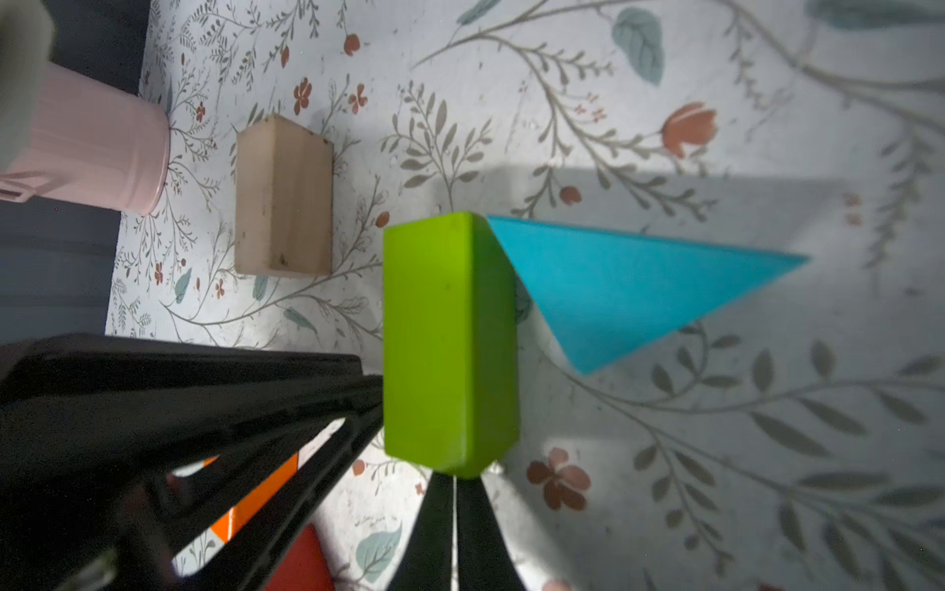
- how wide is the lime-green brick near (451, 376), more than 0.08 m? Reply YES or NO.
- NO.
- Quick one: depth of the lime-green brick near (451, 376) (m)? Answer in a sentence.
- From the lens, the lime-green brick near (451, 376) is about 0.083 m away.
